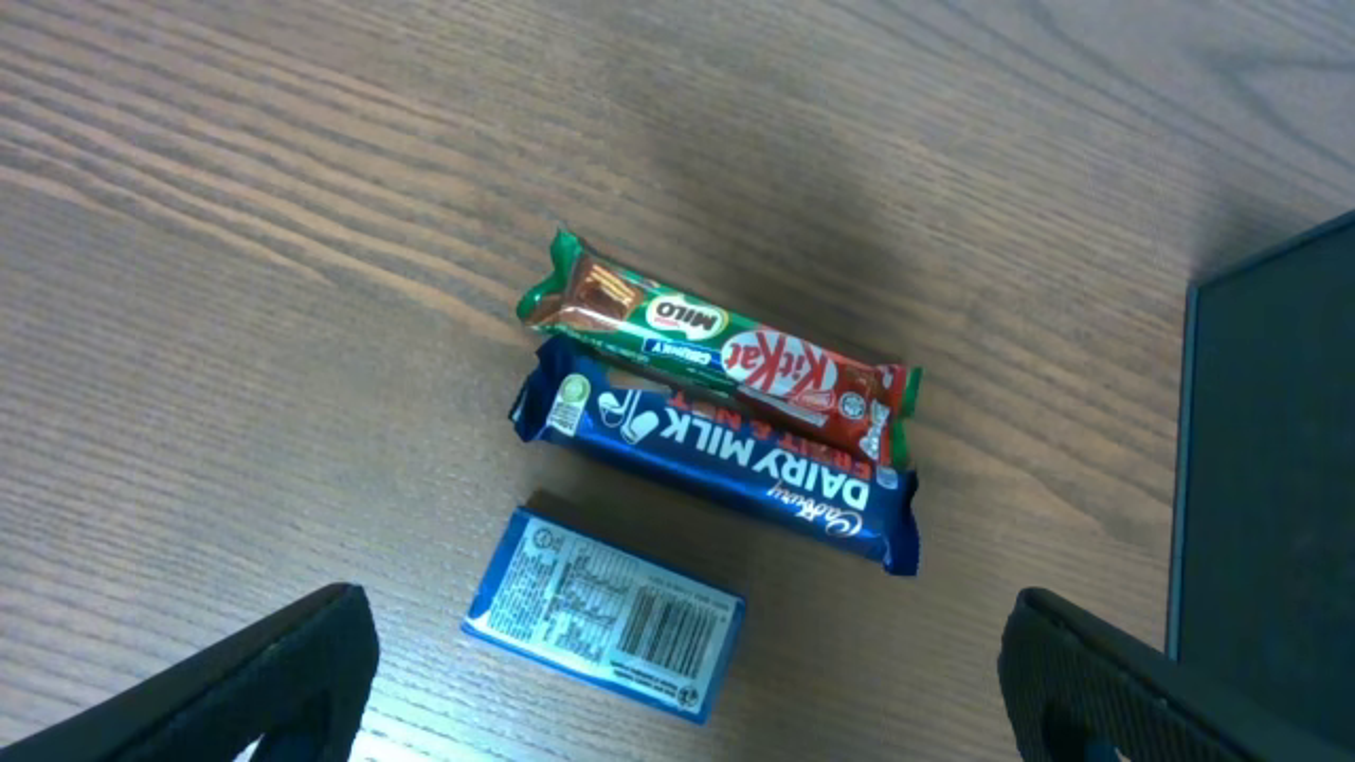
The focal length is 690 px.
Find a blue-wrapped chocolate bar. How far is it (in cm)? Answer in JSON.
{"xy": [665, 434], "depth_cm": 22.3}
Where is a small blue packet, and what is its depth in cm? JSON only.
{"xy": [581, 606], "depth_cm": 20.0}
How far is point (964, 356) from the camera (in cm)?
26.9
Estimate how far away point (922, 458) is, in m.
0.255
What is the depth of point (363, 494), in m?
0.219
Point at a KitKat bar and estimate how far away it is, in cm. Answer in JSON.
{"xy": [689, 341], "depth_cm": 22.9}
